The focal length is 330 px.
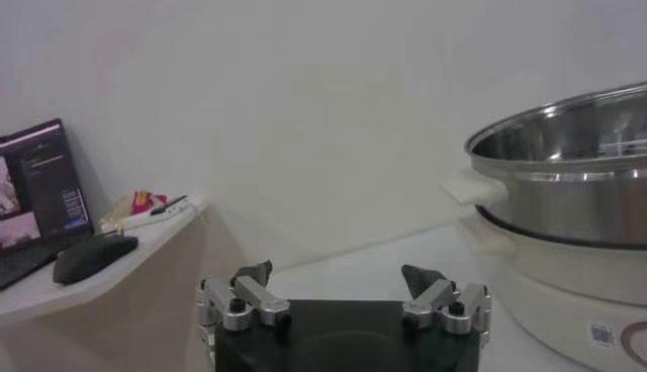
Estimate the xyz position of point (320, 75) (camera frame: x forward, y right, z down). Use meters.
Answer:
(0.631, -0.008, -0.212)

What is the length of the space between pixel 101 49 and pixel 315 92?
1.402ft

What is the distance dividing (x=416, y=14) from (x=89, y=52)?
629 mm

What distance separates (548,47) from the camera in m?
0.587

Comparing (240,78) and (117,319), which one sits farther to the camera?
(117,319)

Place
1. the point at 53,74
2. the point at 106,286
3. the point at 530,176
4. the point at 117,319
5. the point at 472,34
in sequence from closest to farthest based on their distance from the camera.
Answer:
the point at 530,176 < the point at 106,286 < the point at 472,34 < the point at 53,74 < the point at 117,319

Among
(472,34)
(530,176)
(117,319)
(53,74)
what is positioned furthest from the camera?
(117,319)

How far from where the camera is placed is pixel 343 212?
0.696 m

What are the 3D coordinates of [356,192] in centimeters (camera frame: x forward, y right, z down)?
(68.4, 6.4, 1.1)

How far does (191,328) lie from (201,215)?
11.61 inches

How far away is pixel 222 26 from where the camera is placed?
61.9cm

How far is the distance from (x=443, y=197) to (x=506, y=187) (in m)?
0.374

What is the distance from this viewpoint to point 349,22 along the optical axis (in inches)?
23.77

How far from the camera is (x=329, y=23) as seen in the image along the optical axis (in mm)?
606

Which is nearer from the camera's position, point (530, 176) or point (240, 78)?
point (530, 176)

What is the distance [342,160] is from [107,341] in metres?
0.738

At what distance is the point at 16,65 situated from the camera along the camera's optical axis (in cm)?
66.1

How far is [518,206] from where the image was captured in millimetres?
303

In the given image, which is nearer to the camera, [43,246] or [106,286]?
[106,286]

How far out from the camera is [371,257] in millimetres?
663

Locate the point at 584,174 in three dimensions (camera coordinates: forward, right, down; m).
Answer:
(0.246, 0.195, -0.010)

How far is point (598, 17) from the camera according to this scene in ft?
1.855

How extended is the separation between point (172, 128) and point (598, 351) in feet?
2.376
